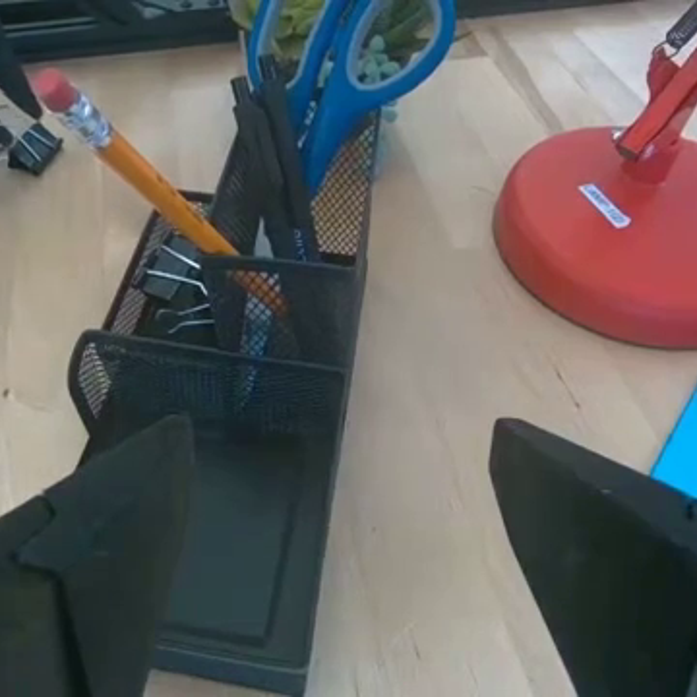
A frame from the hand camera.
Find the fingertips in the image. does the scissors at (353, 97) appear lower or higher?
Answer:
In the image, the scissors at (353, 97) appears higher than the fingertips.
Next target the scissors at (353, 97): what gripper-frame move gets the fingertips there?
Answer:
You'd move 1.3 centimeters to the right, 6.1 centimeters up and 16.5 centimeters forward.
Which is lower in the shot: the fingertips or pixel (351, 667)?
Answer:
In the shot, pixel (351, 667) appears lower than the fingertips.
